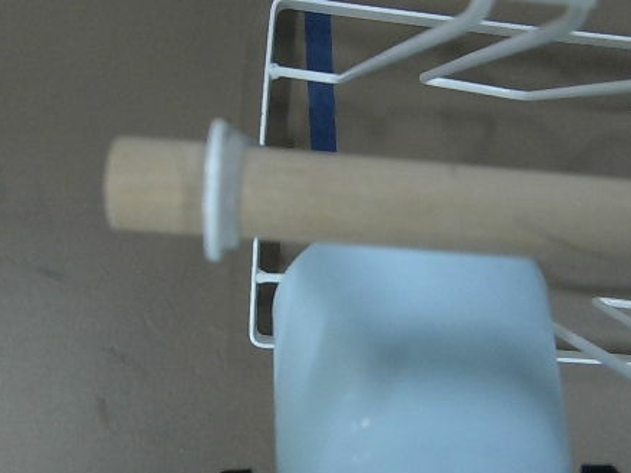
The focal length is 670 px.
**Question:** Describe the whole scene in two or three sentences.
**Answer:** A white wire rack sits on a dull brown-grey surface, with a strip of blue beneath it. A light tan rod with a white ring near its left end crosses the view, and a smooth pale blue object fills the lower middle. The closest things look blurry.

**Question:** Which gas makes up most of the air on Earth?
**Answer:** Nitrogen

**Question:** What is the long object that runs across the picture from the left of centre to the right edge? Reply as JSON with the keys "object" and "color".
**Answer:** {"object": "rod", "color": "light tan"}

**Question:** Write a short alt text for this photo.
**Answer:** Close-up of a tan rod, a pale blue object and a white wire rack

**Question:** Let me know the depth of the point at [420, 398].
**Answer:** I'd say 13.4 cm.

